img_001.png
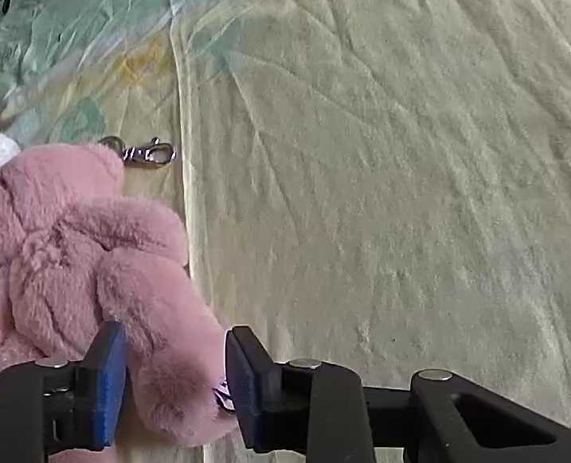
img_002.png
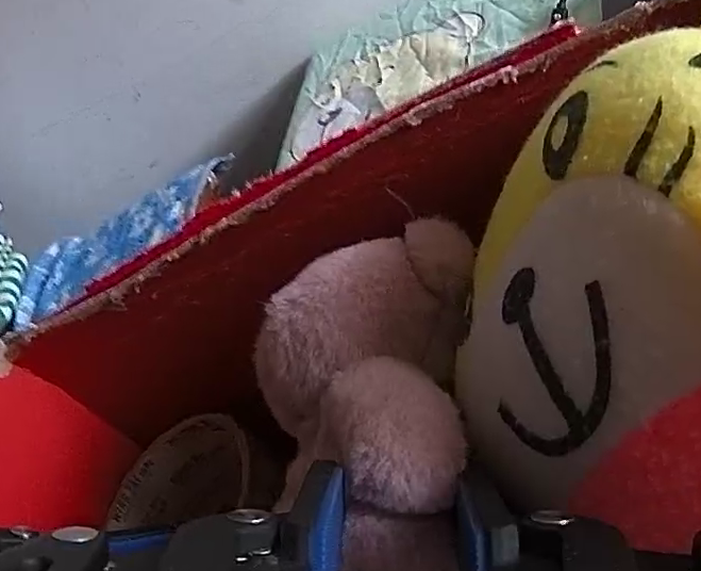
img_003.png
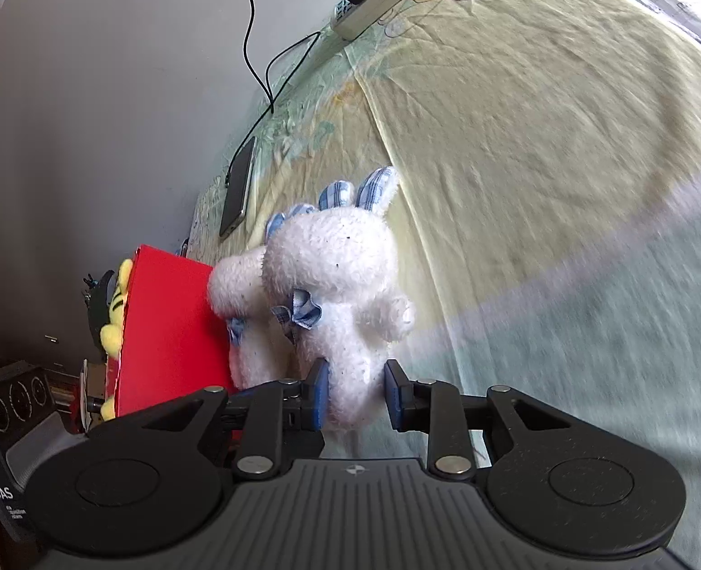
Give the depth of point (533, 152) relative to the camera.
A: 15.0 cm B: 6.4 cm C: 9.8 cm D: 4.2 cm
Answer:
A: 15.0 cm
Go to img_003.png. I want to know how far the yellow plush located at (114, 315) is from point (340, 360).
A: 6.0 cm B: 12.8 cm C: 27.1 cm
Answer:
C: 27.1 cm
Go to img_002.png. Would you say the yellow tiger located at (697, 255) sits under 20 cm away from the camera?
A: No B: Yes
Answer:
B: Yes
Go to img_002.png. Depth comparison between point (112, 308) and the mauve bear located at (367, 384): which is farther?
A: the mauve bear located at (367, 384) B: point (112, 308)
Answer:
B: point (112, 308)
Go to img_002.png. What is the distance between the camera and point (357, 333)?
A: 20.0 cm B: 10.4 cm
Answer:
A: 20.0 cm
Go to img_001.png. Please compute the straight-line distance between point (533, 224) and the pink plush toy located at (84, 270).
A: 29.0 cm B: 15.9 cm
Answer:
B: 15.9 cm
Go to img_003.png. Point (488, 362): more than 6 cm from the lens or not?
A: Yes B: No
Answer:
A: Yes
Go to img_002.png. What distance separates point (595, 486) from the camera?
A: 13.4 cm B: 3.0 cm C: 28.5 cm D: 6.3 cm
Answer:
A: 13.4 cm
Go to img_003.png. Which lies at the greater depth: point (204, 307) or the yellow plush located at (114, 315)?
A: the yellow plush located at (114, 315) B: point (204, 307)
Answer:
B: point (204, 307)
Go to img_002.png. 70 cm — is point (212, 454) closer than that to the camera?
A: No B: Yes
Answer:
B: Yes
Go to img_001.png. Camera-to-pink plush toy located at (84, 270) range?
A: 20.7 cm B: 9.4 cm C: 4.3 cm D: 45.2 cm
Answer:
A: 20.7 cm
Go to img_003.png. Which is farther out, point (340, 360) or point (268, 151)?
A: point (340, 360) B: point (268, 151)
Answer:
B: point (268, 151)
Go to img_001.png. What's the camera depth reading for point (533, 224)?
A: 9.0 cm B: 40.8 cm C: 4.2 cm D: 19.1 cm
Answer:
D: 19.1 cm
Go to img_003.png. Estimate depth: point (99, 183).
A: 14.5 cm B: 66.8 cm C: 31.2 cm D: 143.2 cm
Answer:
B: 66.8 cm
